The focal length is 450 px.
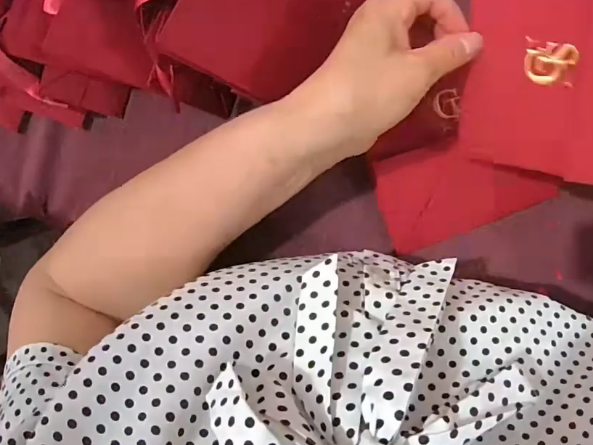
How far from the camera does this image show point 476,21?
0.743 feet

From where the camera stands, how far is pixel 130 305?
0.237m

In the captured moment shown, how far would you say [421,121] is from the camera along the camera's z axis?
0.284 m

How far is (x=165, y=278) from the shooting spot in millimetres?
234

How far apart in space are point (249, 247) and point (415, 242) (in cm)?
11.5

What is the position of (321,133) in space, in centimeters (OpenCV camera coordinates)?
(1.1, -4.3, 21.6)

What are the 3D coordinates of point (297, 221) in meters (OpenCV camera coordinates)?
(0.001, -0.001, 0.298)

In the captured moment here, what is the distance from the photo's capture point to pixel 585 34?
0.193 metres

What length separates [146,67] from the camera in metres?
0.238

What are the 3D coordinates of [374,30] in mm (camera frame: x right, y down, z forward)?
(35, -98, 210)

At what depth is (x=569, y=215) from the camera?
300 millimetres

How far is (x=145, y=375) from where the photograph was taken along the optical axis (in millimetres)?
171

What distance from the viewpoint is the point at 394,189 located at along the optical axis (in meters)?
0.296
